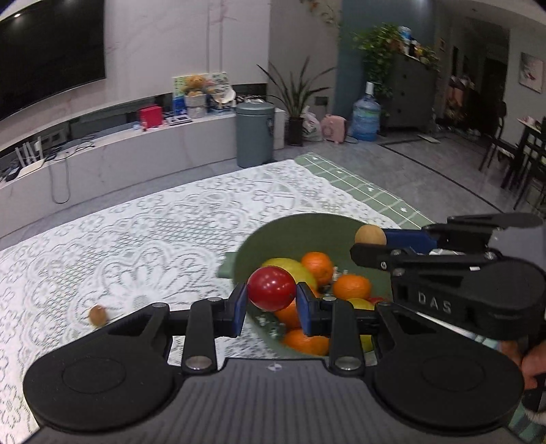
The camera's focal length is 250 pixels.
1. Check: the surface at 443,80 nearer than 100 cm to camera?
no
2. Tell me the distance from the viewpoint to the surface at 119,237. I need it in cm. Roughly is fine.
40
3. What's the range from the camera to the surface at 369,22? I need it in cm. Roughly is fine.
185
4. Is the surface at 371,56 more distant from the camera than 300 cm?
no
